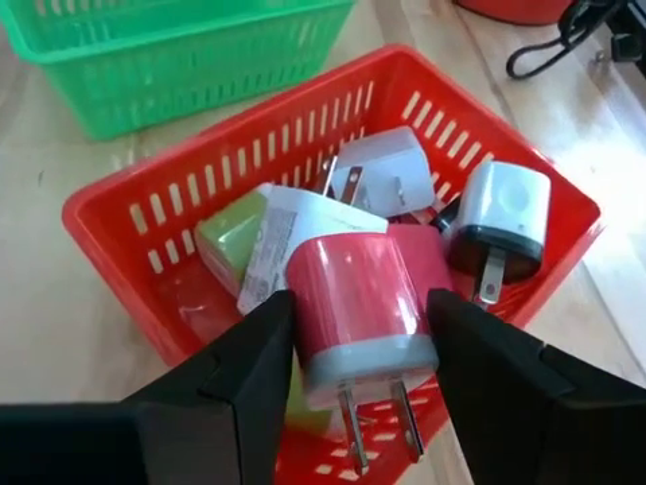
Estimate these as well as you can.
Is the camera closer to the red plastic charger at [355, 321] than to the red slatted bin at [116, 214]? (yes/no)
yes
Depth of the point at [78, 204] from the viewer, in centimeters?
12.7cm
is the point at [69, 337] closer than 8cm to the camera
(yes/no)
no
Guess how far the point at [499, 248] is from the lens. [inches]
5.8in
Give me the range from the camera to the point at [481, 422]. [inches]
3.1in
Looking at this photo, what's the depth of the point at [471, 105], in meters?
0.182m
